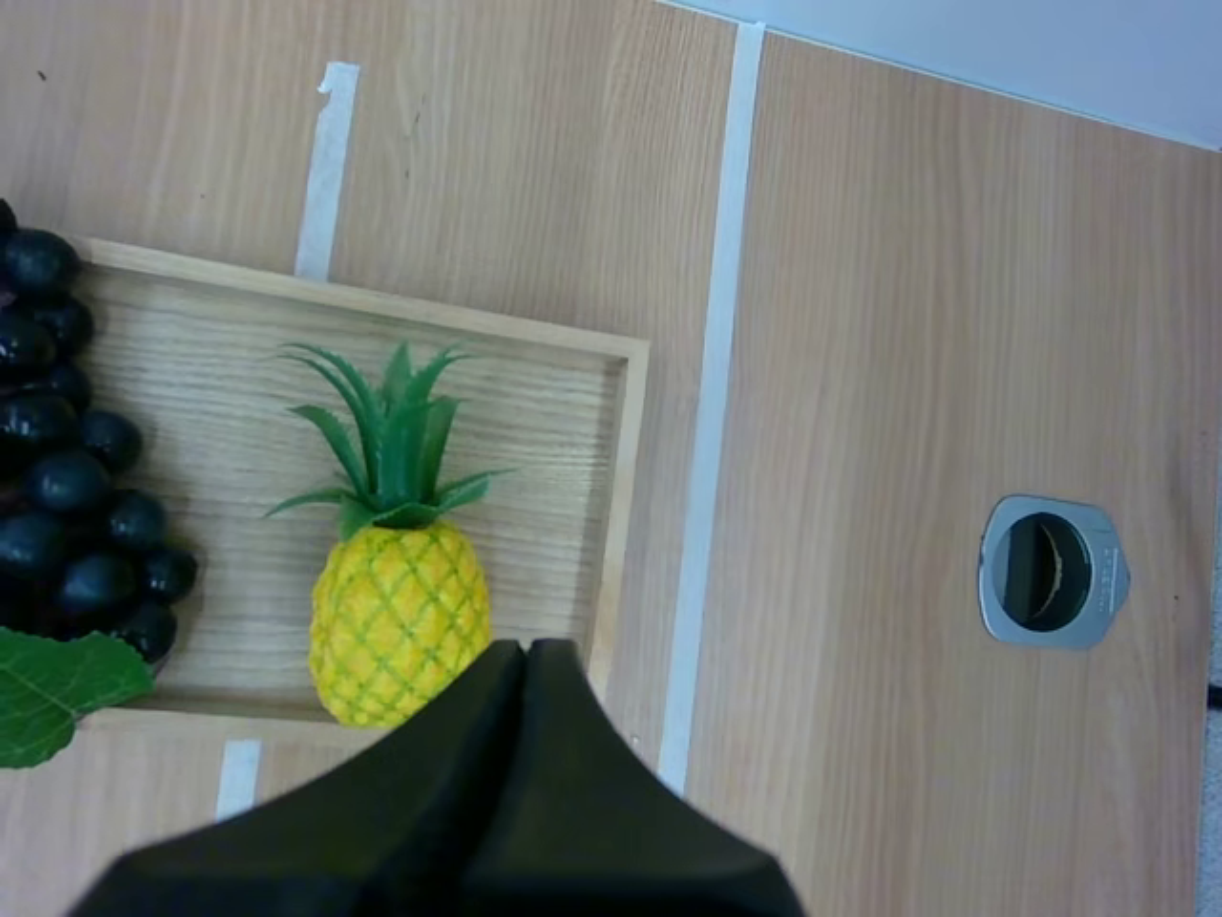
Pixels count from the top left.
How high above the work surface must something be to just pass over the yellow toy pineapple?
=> about 6.9 cm
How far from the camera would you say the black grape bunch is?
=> about 22.1 cm
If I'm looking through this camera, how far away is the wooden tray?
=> about 26.2 cm
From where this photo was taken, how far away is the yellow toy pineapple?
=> about 22.1 cm
